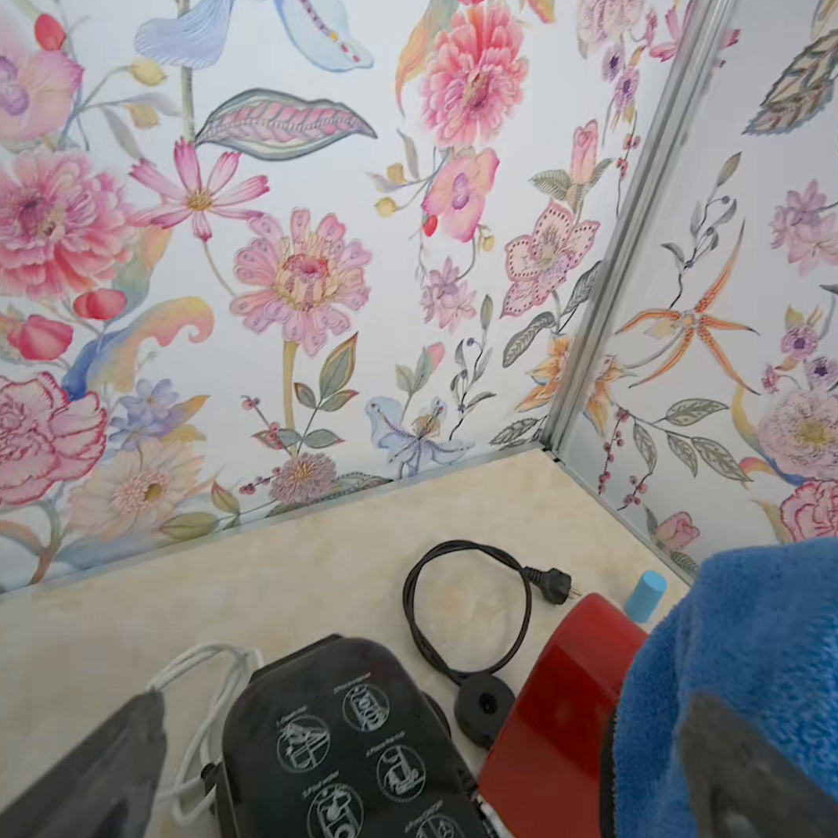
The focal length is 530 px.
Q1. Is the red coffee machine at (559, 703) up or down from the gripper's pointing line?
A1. down

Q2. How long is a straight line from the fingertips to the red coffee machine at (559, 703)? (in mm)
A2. 327

